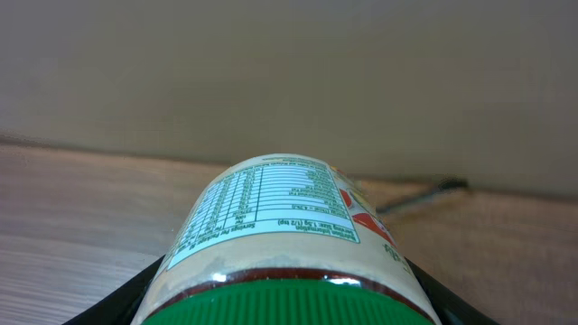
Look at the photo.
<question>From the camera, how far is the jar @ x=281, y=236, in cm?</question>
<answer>6.4 centimetres.</answer>
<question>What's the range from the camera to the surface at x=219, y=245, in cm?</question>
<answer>6.4 centimetres.</answer>
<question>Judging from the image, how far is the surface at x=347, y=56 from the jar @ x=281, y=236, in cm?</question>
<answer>13.8 centimetres.</answer>
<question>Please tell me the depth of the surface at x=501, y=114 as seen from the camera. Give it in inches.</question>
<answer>7.2 inches.</answer>
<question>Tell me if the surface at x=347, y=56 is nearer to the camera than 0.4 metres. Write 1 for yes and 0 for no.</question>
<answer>1</answer>
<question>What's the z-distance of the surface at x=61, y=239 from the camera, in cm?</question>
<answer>25.4 centimetres.</answer>
